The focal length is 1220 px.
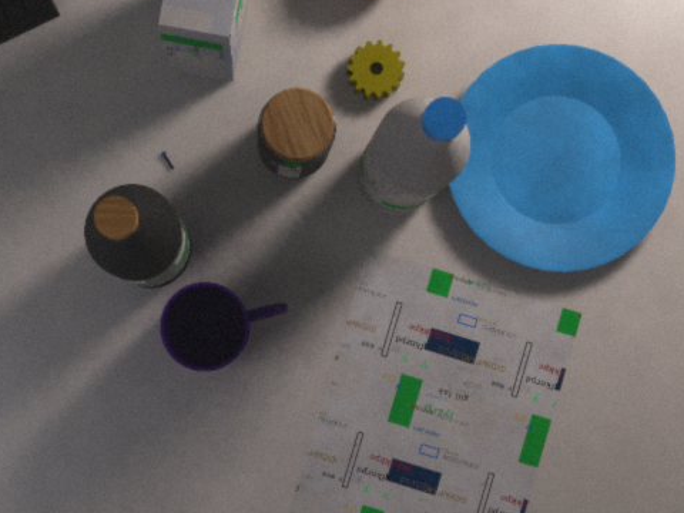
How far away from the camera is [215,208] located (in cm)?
115.0

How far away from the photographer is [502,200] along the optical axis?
3.821 ft

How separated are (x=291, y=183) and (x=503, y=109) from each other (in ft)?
0.70

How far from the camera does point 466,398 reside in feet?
3.79

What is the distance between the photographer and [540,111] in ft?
3.85

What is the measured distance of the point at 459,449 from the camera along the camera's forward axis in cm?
115.1

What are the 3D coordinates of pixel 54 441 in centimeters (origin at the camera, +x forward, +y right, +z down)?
(112.5, -26.9, 17.3)

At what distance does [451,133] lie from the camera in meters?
0.86

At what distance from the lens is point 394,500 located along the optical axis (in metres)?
1.14

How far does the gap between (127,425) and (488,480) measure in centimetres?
34.1

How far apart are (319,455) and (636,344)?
31.5 centimetres

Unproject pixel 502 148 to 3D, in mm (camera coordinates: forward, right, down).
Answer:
(1169, 152, -102)

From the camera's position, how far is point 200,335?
1137 millimetres

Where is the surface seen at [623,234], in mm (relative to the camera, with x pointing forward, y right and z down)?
(1159, 262, -21)

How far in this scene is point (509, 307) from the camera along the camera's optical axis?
116.3 centimetres

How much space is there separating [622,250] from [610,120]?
12.6 cm
